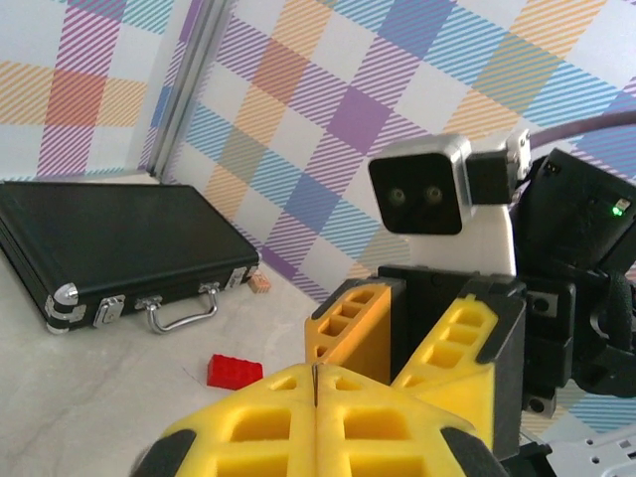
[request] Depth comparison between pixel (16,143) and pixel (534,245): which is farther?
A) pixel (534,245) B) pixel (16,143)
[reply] B) pixel (16,143)
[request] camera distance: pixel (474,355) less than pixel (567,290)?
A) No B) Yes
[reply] B) Yes
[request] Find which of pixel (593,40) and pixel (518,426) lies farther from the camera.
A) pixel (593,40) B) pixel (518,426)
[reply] A) pixel (593,40)
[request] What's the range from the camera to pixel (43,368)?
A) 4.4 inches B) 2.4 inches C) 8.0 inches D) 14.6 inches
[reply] D) 14.6 inches
